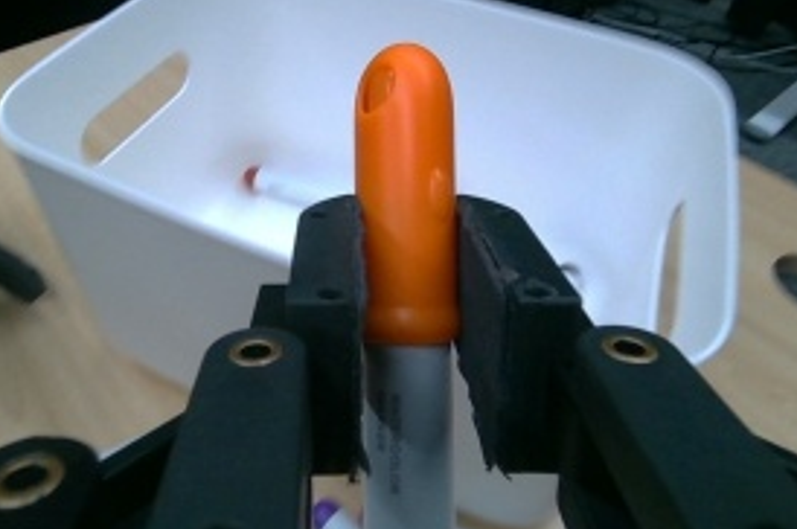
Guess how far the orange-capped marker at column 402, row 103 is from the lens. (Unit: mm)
Approximately 103 mm.
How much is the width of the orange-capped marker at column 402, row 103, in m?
Approximately 0.016 m.
